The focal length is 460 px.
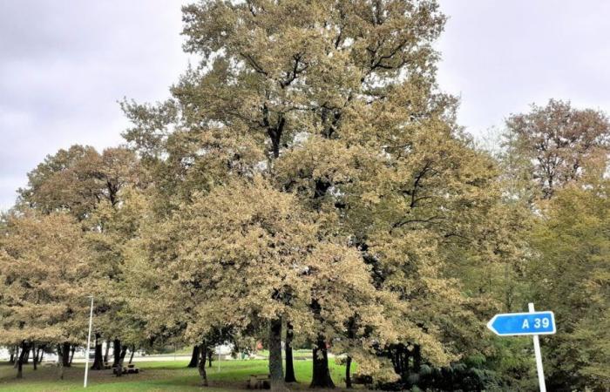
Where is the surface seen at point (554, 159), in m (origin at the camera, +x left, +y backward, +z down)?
(-17.89, -33.09, -2.59)

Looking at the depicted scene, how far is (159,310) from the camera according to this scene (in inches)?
703

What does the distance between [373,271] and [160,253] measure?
26.8 feet

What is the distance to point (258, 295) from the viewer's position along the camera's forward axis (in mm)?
13656

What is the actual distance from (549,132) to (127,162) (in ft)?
111

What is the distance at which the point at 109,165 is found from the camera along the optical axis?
38.8 meters

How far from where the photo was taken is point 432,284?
15156 millimetres

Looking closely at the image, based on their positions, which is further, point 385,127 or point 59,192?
point 59,192

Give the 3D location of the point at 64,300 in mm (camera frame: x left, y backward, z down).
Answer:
(15444, -29609, 6730)

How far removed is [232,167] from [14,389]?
18.5 meters

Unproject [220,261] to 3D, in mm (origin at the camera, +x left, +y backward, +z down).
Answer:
(2815, -15305, 2180)

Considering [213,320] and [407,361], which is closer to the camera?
[213,320]

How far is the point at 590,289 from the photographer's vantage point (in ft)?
49.3

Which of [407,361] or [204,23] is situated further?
[407,361]

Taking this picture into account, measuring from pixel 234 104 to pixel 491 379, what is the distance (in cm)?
1648

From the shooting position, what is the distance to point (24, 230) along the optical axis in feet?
105

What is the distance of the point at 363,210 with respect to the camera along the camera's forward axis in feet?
58.0

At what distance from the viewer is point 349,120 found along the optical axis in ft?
57.0

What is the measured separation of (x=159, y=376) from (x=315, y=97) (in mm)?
23767

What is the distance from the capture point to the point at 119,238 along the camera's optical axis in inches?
1314

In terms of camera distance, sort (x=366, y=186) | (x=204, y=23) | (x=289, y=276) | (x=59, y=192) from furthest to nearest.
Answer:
(x=59, y=192) → (x=204, y=23) → (x=366, y=186) → (x=289, y=276)

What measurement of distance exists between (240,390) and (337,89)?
47.8ft

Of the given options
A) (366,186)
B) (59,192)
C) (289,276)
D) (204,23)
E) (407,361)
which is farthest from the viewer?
(59,192)
